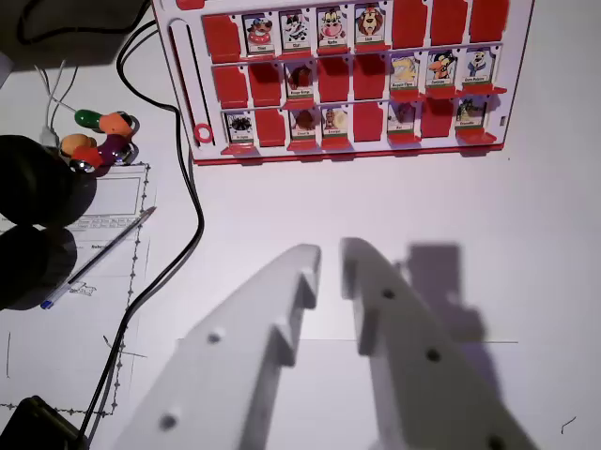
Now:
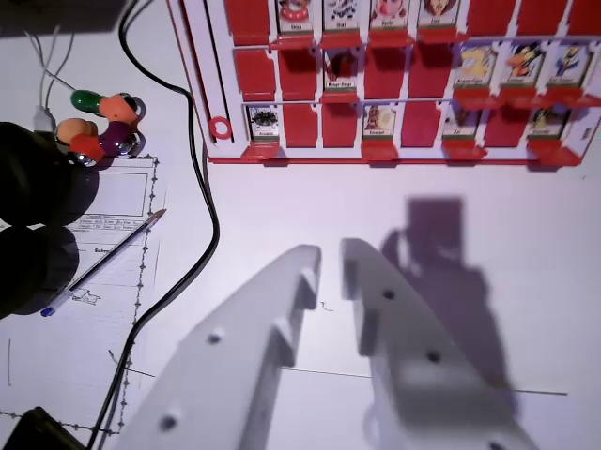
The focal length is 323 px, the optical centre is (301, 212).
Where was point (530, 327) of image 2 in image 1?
[475, 286]
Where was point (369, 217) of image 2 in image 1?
[333, 203]
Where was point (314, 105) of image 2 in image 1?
[280, 110]
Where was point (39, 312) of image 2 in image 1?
[39, 306]
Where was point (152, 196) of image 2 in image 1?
[144, 196]
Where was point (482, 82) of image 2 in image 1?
[412, 84]
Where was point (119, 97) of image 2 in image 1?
[117, 115]
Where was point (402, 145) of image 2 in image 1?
[355, 140]
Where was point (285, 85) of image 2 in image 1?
[256, 94]
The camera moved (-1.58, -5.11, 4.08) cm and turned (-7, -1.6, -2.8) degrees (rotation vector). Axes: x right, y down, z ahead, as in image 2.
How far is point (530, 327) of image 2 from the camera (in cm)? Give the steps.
Match in image 1: (475, 286)
Lens distortion: small
Without the rotation = (475, 286) rotated by (7, 1.6, 2.8) degrees = (480, 255)
Parallax in y = 255 - 327 = -72 px
Pixels from centre = 255 - 212 = 43 px
Depth = (focal length · move down - pixels from centre · move ahead) / parallax = (323 · (-5.11) - 43 · 4.08) / (-72) = (-1650.53 - 175.44) / (-72) = -1825.97 / (-72) = 25.4 cm
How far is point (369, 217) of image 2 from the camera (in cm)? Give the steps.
Match in image 1: (333, 203)
Lens distortion: small
Without the rotation = (333, 203) rotated by (7, 1.6, 2.8) degrees = (344, 165)
Parallax in y = 165 - 217 = -52 px
Pixels from centre = 165 - 212 = -47 px
Depth = (focal length · move down - pixels from centre · move ahead) / parallax = (323 · (-5.11) - (-47) · 4.08) / (-52) = (-1650.53 - (-191.76)) / (-52) = -1458.77 / (-52) = 28.1 cm
